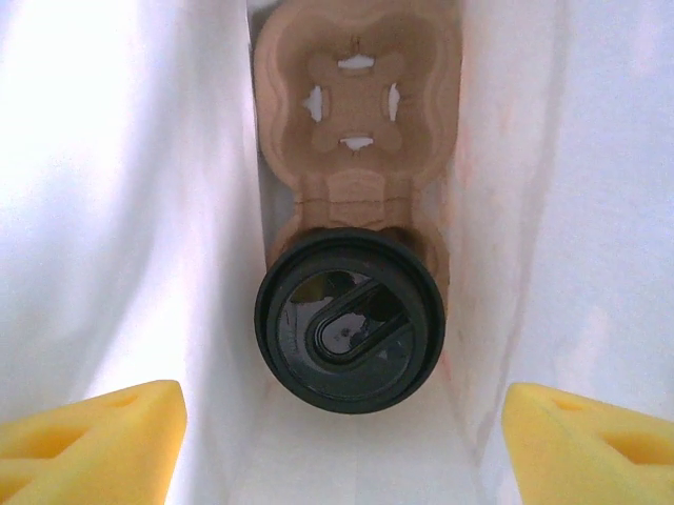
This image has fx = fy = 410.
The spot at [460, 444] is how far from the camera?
The spot at [460, 444] sits about 202mm away.

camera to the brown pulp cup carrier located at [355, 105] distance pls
It's 246mm away.

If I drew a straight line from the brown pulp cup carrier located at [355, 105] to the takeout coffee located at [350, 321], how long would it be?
They're about 134mm apart.

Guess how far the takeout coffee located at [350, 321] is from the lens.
Its depth is about 183mm.

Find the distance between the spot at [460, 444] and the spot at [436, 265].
Best guess: 96mm.

